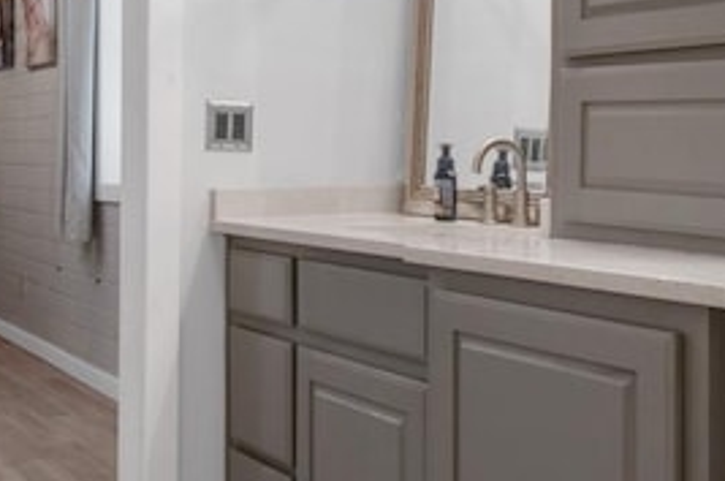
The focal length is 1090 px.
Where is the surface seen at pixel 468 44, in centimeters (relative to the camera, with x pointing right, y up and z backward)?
(26, 48, -263)

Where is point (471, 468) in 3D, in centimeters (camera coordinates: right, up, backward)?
(18, -37, -184)

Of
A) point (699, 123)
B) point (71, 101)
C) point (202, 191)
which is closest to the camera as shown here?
point (699, 123)

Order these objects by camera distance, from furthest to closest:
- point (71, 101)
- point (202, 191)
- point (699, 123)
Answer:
point (71, 101) > point (202, 191) > point (699, 123)

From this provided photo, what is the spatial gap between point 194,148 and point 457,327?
0.98 metres

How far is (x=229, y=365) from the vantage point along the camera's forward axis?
2.64 meters

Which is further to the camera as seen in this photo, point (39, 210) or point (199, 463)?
point (39, 210)

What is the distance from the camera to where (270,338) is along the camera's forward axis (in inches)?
96.9

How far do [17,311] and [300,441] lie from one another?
3909 millimetres

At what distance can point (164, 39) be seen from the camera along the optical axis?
2486 millimetres

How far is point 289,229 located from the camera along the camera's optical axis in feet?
7.72

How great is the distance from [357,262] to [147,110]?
680 mm

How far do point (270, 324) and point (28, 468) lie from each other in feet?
5.35

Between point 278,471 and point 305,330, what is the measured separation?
13.7 inches

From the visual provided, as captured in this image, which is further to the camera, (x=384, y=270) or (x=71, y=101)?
(x=71, y=101)

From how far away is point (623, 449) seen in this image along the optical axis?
156 centimetres

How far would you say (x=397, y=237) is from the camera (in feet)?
6.95

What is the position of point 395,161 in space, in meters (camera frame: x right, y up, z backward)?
(0.08, 0.21, -2.87)

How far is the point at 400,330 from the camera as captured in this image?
205 centimetres

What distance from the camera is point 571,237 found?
6.88 feet

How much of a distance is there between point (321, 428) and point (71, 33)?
3.22 m

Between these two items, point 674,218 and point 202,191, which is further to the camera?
point 202,191

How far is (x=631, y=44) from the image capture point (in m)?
1.90
